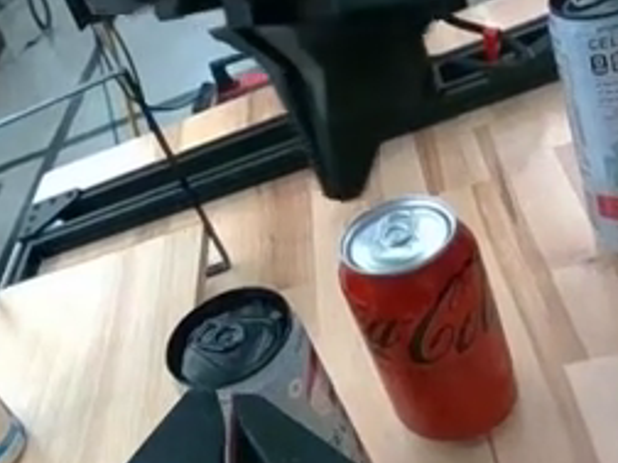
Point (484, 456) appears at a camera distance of 41.7 centimeters.
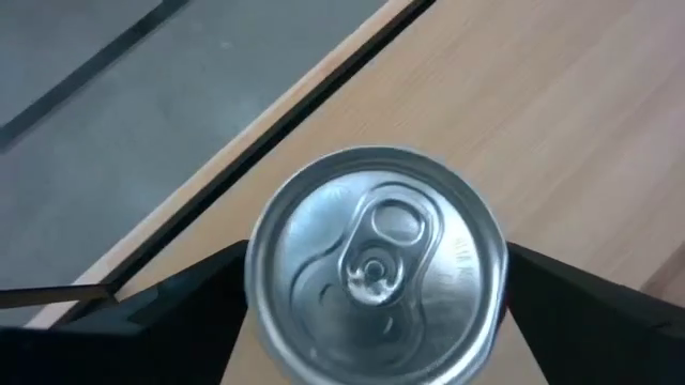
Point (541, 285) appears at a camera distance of 8.4 centimeters.
